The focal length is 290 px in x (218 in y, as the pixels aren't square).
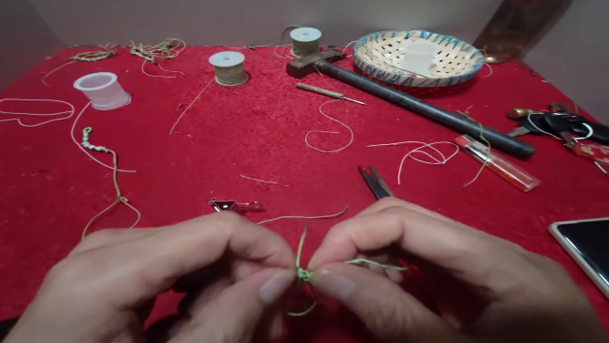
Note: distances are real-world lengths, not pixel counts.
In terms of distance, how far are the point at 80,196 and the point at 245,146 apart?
170mm

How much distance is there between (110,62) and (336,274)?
52.7 cm

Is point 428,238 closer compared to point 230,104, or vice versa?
point 428,238

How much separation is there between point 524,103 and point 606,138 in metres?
0.091

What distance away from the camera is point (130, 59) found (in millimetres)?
422

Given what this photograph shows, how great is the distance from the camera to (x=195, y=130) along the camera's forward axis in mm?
331

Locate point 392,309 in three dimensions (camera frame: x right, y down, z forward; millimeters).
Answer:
(27, 55, 109)

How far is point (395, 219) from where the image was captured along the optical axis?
11.7 centimetres

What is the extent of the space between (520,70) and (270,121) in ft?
1.313

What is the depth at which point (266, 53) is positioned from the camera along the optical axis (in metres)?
0.436

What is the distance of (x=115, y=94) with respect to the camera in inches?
13.55

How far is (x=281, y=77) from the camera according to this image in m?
0.396

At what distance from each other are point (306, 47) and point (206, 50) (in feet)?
0.580

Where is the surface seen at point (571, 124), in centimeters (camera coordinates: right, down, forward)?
(30.8, -7.5, 34.1)

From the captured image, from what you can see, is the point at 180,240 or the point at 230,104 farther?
the point at 230,104

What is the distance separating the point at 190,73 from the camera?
1.318 ft

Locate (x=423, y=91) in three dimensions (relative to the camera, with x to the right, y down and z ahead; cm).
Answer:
(16.4, -14.6, 38.3)

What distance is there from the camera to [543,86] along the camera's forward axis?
0.399 meters

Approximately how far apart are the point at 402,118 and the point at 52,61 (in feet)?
1.859

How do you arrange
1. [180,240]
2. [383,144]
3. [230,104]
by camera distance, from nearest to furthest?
[180,240] → [383,144] → [230,104]

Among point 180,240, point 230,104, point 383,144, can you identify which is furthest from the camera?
point 230,104

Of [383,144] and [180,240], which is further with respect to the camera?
[383,144]

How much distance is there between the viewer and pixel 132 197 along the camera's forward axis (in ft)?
0.910
